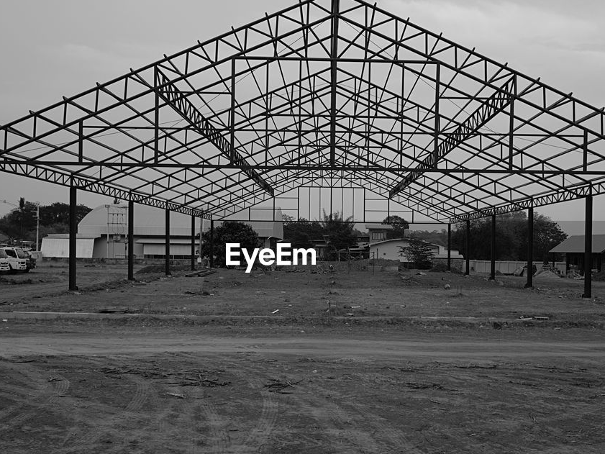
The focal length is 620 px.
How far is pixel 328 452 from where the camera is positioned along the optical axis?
20.3ft

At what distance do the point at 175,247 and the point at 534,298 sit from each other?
2044 inches

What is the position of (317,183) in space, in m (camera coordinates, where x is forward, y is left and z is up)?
(38.90, -0.97, 2.70)

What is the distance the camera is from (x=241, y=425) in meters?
7.16

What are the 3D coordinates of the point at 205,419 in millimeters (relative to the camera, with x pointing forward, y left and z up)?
(7412, 1166, -2323)

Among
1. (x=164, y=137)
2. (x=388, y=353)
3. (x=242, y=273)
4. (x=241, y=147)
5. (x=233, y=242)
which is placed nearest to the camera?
(x=388, y=353)

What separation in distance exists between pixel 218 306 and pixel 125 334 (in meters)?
6.25

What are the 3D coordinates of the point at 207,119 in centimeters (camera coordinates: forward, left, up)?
(2265, 340, 384)

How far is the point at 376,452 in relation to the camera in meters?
6.17

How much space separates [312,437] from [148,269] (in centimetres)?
4248

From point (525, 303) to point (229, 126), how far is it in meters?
12.9

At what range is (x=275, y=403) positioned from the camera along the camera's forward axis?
8209 millimetres

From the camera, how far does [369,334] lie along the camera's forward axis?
1536 cm

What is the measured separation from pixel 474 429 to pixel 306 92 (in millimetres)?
18134

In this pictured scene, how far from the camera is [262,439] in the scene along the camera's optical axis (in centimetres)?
662

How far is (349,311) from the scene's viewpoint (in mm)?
19654

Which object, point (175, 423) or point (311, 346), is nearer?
point (175, 423)

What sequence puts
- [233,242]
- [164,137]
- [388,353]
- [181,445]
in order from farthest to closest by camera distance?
[233,242] → [164,137] → [388,353] → [181,445]

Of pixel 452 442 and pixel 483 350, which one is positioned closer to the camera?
pixel 452 442

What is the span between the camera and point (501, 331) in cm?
1630

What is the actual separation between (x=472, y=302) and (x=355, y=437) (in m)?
17.8

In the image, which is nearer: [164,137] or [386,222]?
[164,137]

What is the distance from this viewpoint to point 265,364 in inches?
437
